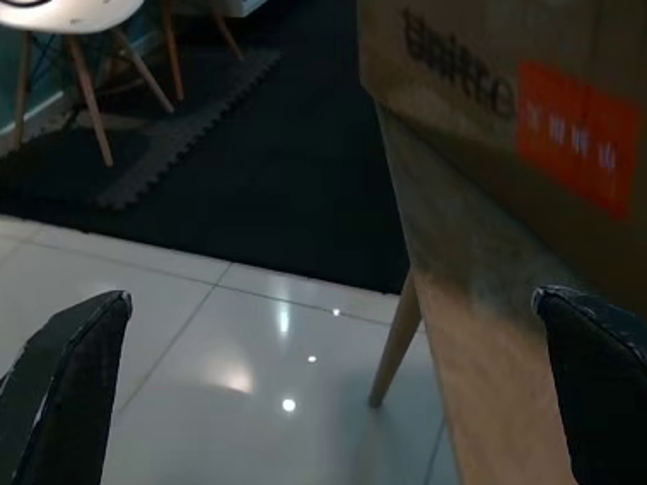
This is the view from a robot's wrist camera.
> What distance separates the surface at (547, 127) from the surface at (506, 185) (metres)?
0.064
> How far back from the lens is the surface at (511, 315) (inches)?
15.7
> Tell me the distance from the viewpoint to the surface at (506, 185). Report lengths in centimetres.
42.3
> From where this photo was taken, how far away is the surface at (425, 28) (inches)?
17.8
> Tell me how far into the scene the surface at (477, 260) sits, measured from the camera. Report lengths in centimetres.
43.9
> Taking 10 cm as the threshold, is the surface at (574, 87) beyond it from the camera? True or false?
True
